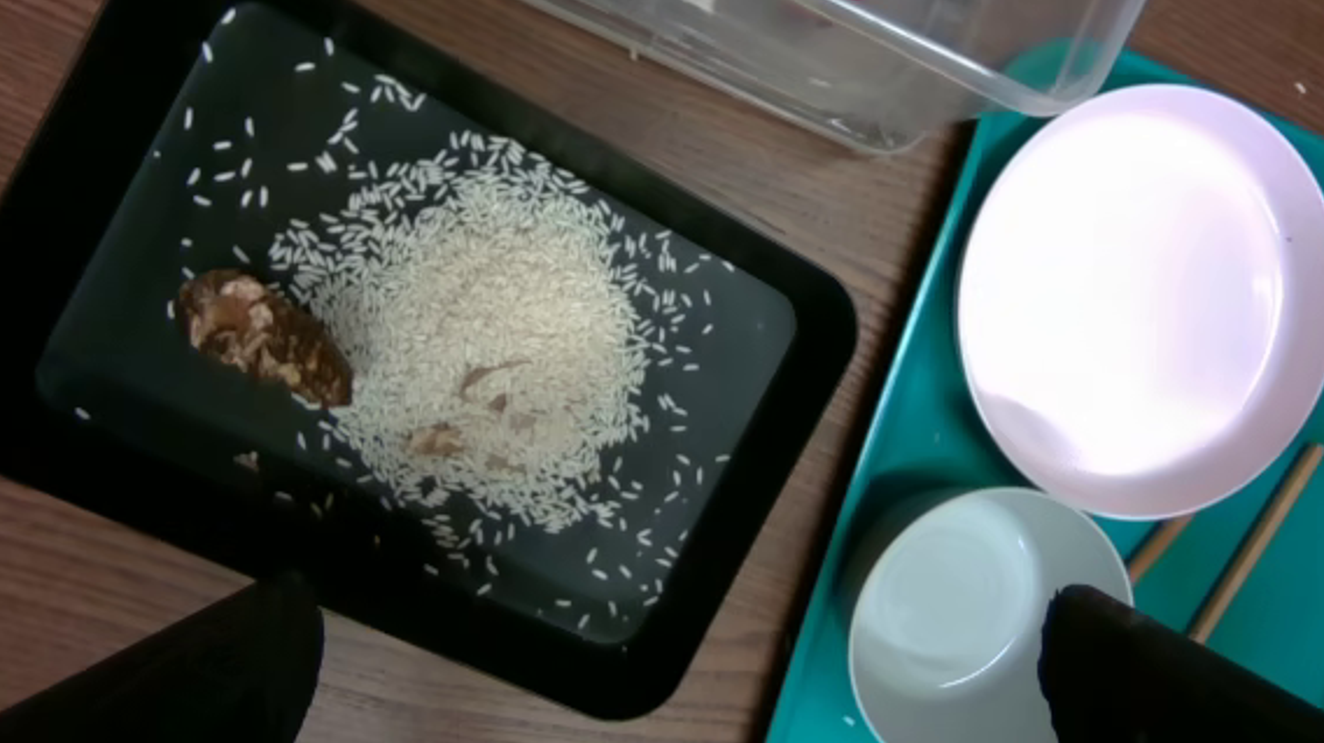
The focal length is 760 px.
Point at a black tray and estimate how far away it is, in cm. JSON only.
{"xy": [80, 252], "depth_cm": 26.3}
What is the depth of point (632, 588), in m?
0.315
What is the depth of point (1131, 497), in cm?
33.8
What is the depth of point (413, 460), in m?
0.292
